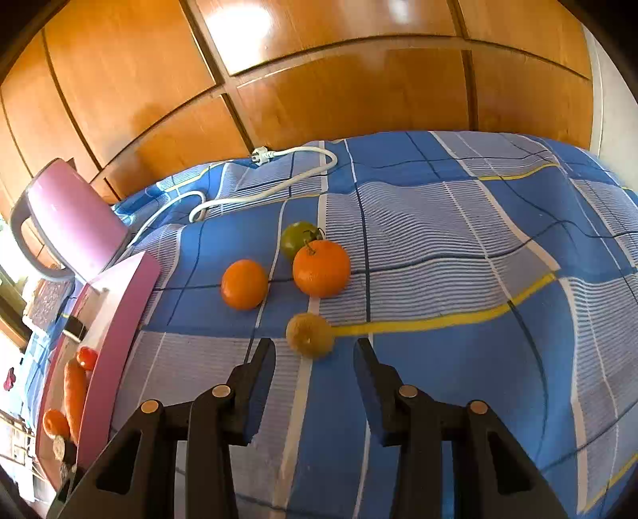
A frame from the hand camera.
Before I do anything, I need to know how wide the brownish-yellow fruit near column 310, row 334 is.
2.9 cm
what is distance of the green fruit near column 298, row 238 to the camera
18.1 cm
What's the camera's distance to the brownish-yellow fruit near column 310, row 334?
13.0 cm
